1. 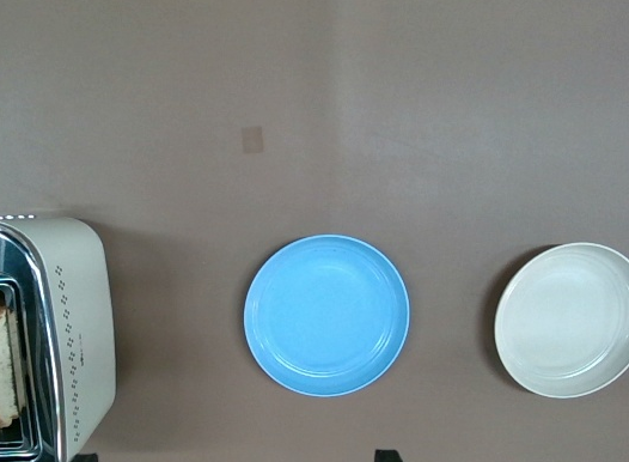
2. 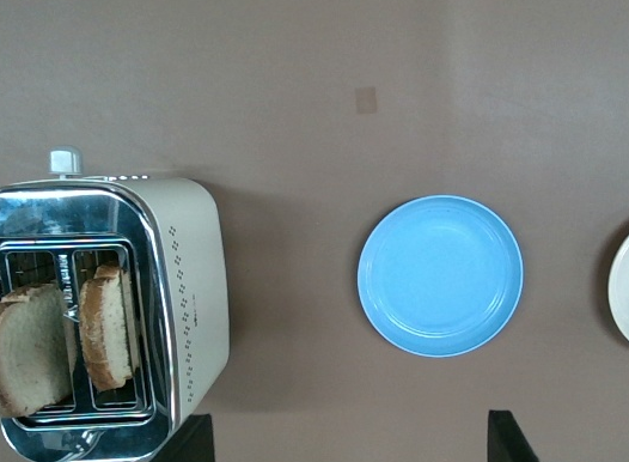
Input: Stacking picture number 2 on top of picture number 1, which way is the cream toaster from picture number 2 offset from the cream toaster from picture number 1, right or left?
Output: right
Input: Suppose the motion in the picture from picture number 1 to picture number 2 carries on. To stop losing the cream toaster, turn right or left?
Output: right
